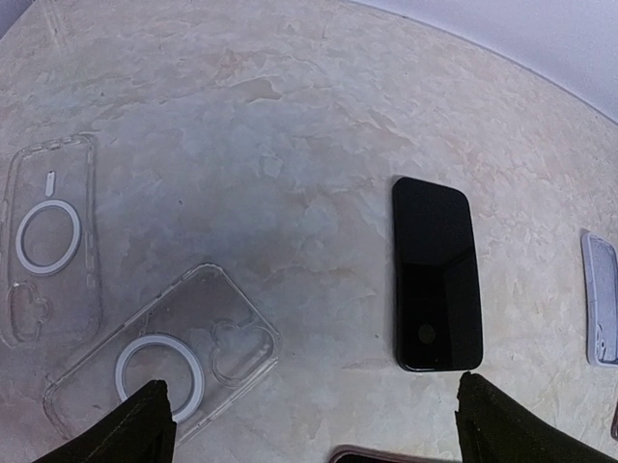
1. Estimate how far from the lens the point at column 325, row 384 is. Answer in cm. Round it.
20 centimeters.
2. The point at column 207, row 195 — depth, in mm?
226 millimeters.
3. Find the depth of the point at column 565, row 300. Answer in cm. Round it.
27 centimeters.
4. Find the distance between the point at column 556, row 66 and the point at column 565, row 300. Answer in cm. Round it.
43 centimeters.
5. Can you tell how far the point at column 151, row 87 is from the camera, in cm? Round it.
25 centimeters.
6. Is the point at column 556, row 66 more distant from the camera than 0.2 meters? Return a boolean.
True
